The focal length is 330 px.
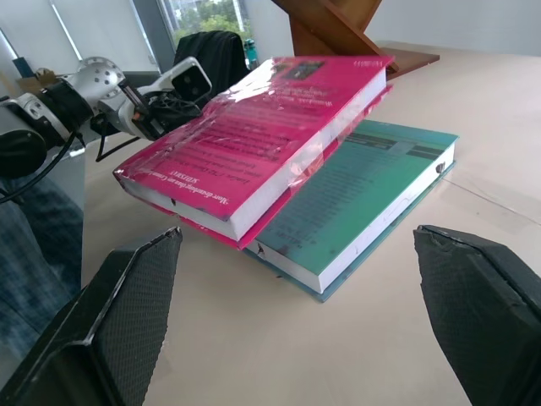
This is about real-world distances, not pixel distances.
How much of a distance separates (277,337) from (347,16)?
0.550 m

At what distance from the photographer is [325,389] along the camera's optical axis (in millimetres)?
207

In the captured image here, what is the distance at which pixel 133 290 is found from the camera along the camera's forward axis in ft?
0.228

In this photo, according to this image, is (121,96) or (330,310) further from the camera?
(121,96)

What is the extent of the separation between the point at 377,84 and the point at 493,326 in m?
0.286

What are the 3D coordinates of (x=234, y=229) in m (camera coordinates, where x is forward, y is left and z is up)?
(0.228, 0.021, -0.019)

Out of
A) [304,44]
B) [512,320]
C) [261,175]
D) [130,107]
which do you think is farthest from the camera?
[304,44]

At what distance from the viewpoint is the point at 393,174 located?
1.080 ft

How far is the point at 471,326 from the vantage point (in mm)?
72

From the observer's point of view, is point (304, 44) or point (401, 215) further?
point (304, 44)

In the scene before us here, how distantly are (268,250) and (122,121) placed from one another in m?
0.243

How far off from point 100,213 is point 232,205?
300 mm

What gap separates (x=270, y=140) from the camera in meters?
0.276

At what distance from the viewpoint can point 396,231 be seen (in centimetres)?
31.1

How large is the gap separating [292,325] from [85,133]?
36.2 cm

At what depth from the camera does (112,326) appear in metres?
0.061

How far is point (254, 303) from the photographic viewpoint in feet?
0.916

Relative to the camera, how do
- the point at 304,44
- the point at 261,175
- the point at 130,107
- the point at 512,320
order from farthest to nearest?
the point at 304,44 → the point at 130,107 → the point at 261,175 → the point at 512,320

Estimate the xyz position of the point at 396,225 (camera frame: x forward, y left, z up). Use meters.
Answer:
(0.315, -0.125, -0.022)

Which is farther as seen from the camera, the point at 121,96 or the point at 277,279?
the point at 121,96

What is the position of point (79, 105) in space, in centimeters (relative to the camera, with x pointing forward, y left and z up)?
(39.7, 22.6, 11.7)

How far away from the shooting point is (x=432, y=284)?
9.1 centimetres

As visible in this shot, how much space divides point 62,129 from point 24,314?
0.661 meters
